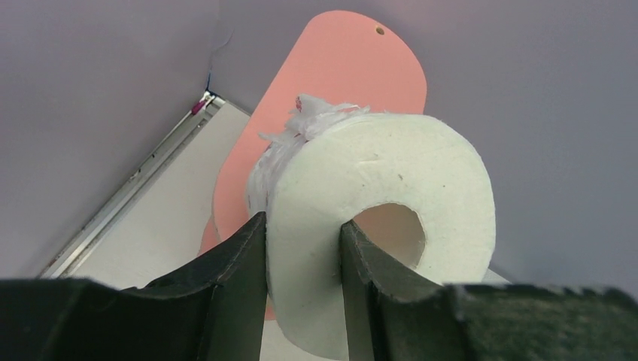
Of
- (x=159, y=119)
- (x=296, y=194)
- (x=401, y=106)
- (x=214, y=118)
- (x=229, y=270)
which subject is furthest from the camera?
(x=214, y=118)

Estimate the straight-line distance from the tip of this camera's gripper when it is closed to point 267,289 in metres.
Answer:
0.03

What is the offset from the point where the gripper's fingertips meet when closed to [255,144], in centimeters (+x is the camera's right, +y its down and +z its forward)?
(-5.2, -5.4, 15.0)

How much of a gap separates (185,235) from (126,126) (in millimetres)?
210

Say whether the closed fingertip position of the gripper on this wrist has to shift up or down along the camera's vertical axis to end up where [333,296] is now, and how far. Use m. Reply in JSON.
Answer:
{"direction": "down", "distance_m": 0.031}

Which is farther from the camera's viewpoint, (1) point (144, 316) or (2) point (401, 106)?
(2) point (401, 106)

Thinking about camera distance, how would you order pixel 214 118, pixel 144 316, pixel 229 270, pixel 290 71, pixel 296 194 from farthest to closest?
pixel 214 118, pixel 290 71, pixel 296 194, pixel 229 270, pixel 144 316

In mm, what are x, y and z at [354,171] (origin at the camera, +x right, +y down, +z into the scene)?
(15, -5, 127)

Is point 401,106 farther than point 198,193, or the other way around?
point 198,193

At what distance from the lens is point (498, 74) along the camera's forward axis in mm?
459

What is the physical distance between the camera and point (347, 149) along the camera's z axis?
0.12 meters

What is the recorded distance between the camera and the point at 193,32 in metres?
0.53

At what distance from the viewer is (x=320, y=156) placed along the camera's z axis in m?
0.12

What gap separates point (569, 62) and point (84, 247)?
0.77 m

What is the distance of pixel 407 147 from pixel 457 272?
0.214ft

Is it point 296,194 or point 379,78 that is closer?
point 296,194

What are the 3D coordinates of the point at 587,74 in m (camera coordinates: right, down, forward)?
(0.348, -0.141, 0.414)

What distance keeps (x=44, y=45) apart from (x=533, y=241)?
0.85 metres

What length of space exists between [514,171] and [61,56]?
663mm

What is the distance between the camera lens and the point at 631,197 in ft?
1.71

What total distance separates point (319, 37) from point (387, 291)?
387mm

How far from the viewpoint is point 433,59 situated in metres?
0.48

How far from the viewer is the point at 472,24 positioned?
1.390ft

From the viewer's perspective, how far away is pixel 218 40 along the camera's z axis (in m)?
0.62

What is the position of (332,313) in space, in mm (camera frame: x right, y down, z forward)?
(6, 55, 140)

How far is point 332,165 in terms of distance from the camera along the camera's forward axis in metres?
0.12

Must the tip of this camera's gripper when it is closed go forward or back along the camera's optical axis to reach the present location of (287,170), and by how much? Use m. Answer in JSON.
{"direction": "back", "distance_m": 0.026}
